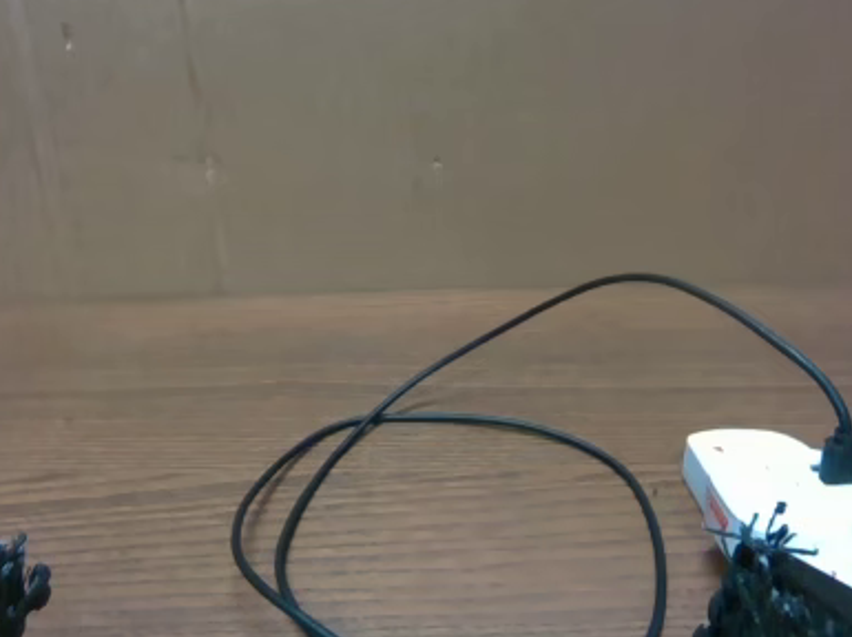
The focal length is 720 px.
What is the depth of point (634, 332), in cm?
54.3
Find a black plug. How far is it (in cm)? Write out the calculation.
Location: (842, 456)
Edges: (842, 427), (842, 483)
Apparent span = 483 − 427 = 56 px
True span ≈ 2.3 cm
Distance from the camera = focal length × true span ÷ apparent span = 720 × 2.3 ÷ 56 = 29.6 cm
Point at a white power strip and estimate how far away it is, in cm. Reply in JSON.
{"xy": [749, 467], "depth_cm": 32.2}
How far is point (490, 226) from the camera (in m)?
0.615
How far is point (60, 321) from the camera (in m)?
0.621
